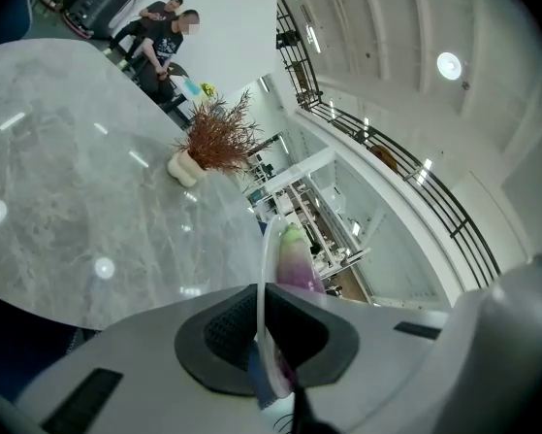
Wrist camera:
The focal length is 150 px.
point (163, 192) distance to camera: 0.293 m
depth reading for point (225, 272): 0.381 m
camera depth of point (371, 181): 2.399 m
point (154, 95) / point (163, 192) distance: 1.864 m
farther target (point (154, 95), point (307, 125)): point (307, 125)
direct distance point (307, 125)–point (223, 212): 4.293 m
